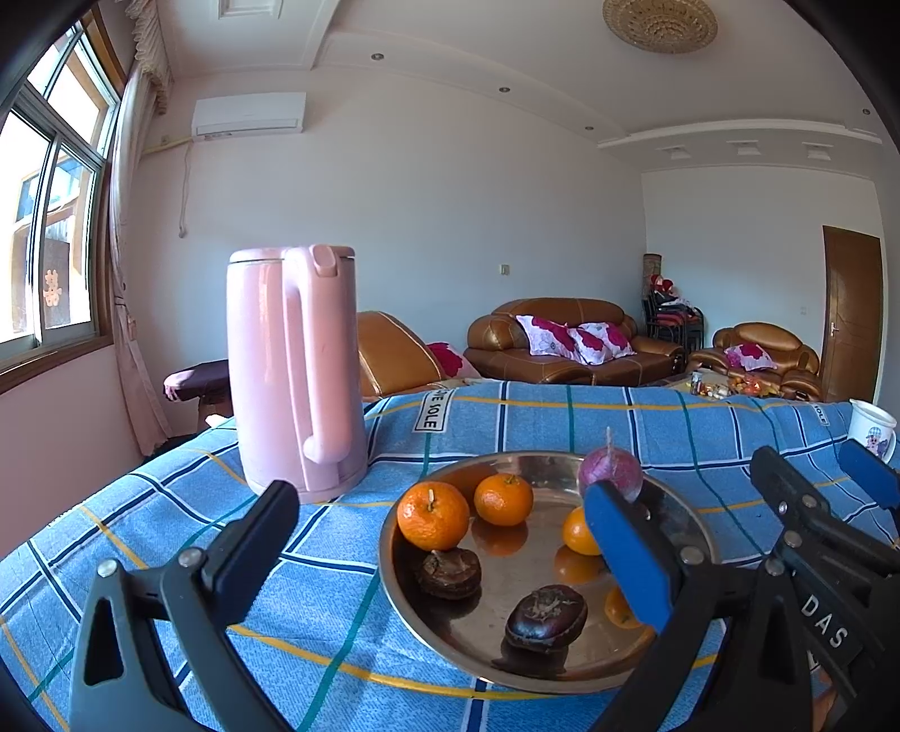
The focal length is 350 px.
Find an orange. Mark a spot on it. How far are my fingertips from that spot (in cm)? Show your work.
Where the fingertips would meet: pixel (439, 475), depth ≈ 13.1 cm
Orange: pixel (432, 512), depth ≈ 20.0 cm
Ahead = object depth - fingertip depth = 20.0 - 13.1 = 6.9 cm
Right of the fingertips ≈ -0.4 cm
Down from the fingertips ≈ 4.2 cm
Total distance = √(ahead² + right² + down²) = √(6.9² + (-0.4)² + 4.2²) = 8.1 cm
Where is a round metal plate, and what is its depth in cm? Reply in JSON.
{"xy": [464, 631], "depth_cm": 16.3}
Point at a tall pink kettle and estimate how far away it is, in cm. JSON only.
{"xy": [292, 300], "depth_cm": 23.2}
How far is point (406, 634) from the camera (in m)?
0.157
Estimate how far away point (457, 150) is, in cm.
237.5
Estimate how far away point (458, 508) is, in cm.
20.3
